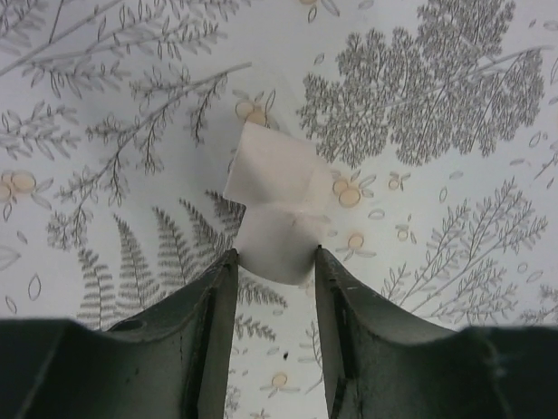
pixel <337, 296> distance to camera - 9.5 centimeters
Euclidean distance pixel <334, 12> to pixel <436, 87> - 6.2 centimeters
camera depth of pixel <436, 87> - 17.5 centimeters
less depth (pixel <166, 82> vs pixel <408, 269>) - Pixel <166, 82>
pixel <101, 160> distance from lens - 15.7 centimeters
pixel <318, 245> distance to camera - 17.3 centimeters
